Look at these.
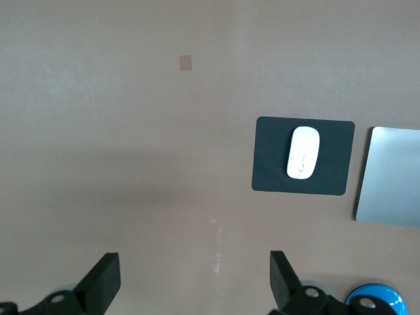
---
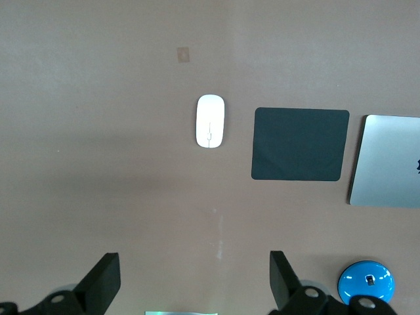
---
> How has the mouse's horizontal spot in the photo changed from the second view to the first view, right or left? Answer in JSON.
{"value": "right"}
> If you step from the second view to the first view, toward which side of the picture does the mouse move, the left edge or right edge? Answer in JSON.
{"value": "right edge"}
